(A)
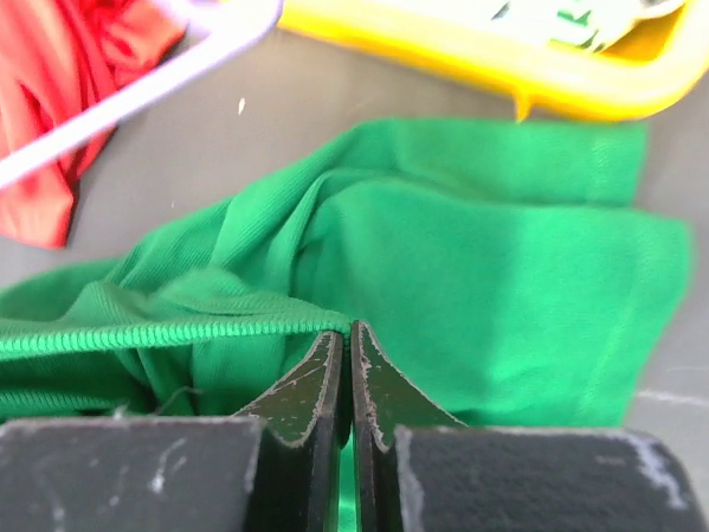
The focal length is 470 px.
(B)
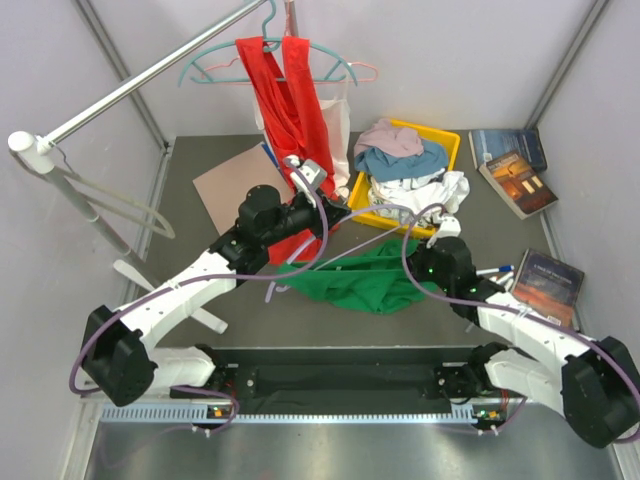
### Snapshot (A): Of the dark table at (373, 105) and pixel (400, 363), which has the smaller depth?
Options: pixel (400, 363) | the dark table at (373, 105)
pixel (400, 363)

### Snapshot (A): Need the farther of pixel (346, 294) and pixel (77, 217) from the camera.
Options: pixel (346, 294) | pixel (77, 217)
pixel (77, 217)

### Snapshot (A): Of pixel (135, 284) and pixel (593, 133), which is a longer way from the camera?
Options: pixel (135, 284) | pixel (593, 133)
pixel (135, 284)

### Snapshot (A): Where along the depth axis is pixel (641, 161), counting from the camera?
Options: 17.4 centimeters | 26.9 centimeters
17.4 centimeters

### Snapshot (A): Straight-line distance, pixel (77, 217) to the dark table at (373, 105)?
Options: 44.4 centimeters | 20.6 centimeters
20.6 centimeters

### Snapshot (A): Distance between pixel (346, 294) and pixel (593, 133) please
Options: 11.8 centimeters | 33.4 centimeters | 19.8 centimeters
11.8 centimeters

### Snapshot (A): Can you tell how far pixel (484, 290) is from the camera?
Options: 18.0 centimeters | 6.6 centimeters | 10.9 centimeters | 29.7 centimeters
18.0 centimeters

